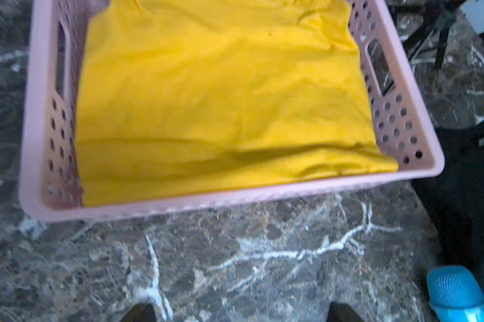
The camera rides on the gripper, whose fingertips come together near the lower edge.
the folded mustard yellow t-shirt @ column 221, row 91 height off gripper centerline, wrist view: up 3.3 cm
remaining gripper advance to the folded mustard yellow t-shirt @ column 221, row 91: 19.4 cm
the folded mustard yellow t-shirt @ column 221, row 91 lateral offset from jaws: left 1.9 cm
